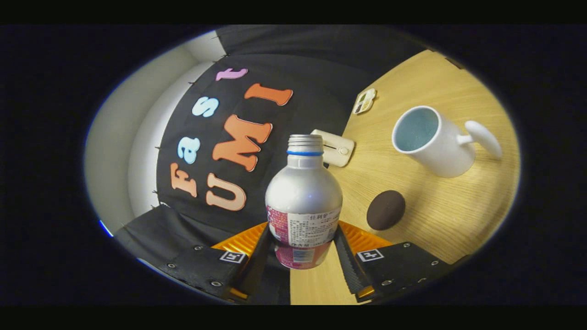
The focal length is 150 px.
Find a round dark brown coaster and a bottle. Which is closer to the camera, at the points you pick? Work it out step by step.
Round dark brown coaster: at (385, 210), depth ≈ 26.5 cm
Bottle: at (303, 201), depth ≈ 9.9 cm
Depths: 9.9 < 26.5
Closer to the camera: bottle
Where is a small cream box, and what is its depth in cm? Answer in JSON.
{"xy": [337, 151], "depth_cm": 49.4}
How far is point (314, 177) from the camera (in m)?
0.107
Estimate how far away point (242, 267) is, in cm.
6.6
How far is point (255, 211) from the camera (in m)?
0.955
